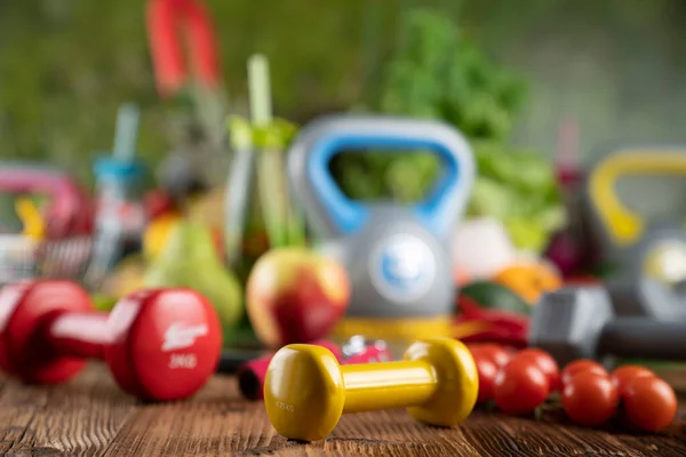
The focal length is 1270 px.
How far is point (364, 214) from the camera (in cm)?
120.7
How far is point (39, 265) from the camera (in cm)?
141.4
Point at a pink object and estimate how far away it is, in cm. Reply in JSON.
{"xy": [261, 366], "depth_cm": 88.2}
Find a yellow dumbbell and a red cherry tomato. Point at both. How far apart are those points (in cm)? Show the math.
Yellow dumbbell: at (367, 386), depth ~ 74.7 cm
Red cherry tomato: at (590, 398), depth ~ 81.1 cm
Gap across the image ~ 14.5 cm
Depth gap = 81.1 - 74.7 = 6.4 cm
Distance = sqrt(gap across the image**2 + depth gap**2) = sqrt(14.5**2 + 6.4**2) = 15.8 cm
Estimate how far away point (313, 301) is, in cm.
109.3
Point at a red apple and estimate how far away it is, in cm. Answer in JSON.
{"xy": [295, 296], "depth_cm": 109.2}
